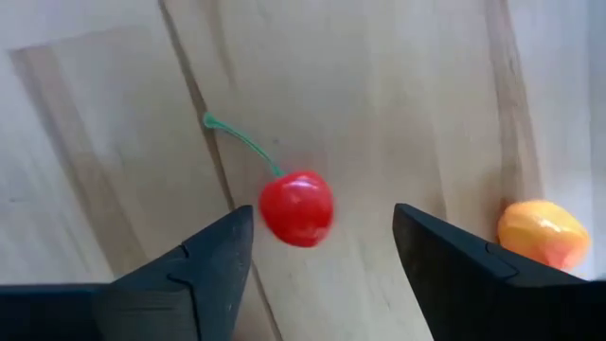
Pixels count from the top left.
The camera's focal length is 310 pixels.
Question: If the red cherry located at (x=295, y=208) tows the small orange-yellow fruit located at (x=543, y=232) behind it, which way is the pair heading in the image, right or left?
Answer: left

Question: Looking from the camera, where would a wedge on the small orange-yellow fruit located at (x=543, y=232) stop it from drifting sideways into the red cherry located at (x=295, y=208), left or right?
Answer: left

